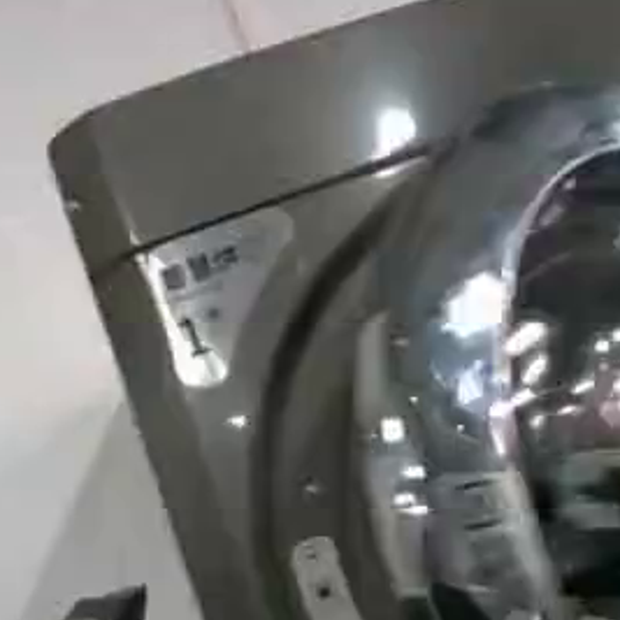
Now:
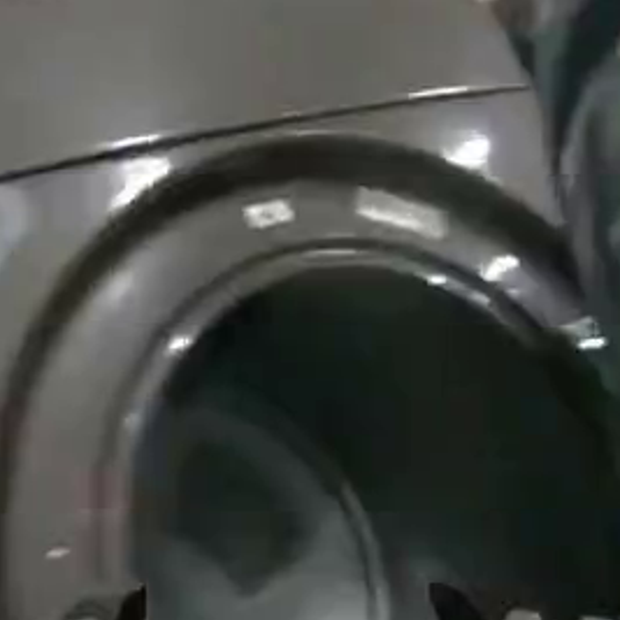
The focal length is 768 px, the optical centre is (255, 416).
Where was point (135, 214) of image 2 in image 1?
[371, 222]
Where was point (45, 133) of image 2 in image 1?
[307, 160]
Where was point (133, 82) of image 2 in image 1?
[379, 104]
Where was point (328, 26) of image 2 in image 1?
[564, 15]
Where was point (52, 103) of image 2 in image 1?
[313, 133]
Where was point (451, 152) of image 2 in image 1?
out of view
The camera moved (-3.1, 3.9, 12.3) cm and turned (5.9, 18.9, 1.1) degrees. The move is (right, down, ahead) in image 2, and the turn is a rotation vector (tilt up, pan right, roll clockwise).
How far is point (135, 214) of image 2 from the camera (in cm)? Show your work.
Match in image 1: (371, 222)
Lens distortion: small
Without the rotation = (371, 222) rotated by (-5.9, -18.9, -1.1) degrees = (112, 304)
Parallax in y = 304 - 214 = 90 px
Pixels from centre = 304 - 416 = -112 px
Depth = (focal length · move down - pixels from centre · move ahead) / parallax = (768 · 3.9 - (-112) · 12.3) / 90 = (2995.2 - (-1377.6)) / 90 = 4372.8 / 90 = 48.6 cm
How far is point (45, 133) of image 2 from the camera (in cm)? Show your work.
Match in image 1: (307, 160)
Lens distortion: small
Without the rotation = (307, 160) rotated by (-5.9, -18.9, -1.1) degrees = (47, 240)
Parallax in y = 240 - 133 = 107 px
Pixels from centre = 240 - 416 = -176 px
Depth = (focal length · move down - pixels from centre · move ahead) / parallax = (768 · 3.9 - (-176) · 12.3) / 107 = (2995.2 - (-2164.8)) / 107 = 5160 / 107 = 48.2 cm
